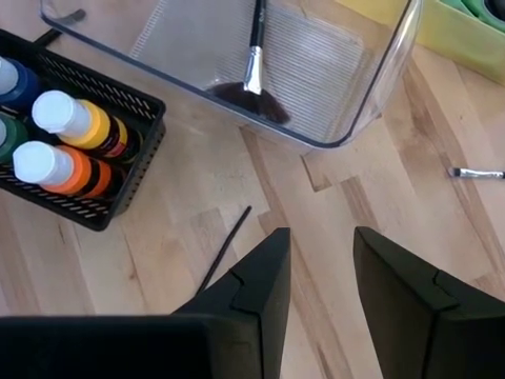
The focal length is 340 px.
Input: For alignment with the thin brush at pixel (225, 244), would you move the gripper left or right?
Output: Easy: left.
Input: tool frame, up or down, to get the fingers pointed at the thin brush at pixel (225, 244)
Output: It's down in the gripper's frame.
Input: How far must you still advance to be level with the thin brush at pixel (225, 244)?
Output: 17.7 centimeters.
